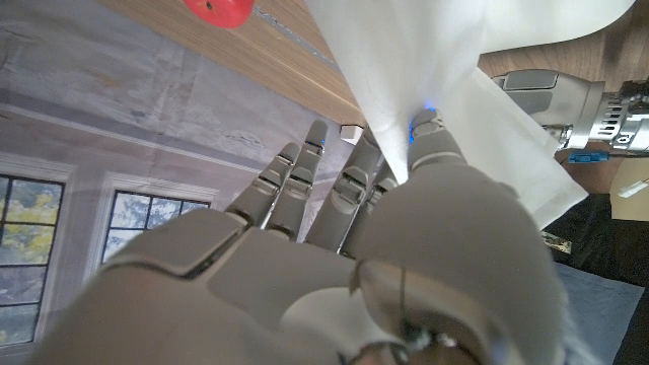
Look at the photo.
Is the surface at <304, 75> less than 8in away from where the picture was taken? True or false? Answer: False
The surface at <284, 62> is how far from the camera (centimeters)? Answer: Its depth is about 43.6cm.
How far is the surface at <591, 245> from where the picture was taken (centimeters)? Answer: Approximately 65.5cm.
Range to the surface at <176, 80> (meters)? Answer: It's roughly 0.463m from the lens.
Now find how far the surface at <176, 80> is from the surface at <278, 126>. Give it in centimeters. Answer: approx 23.9cm
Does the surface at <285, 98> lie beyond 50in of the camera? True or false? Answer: False
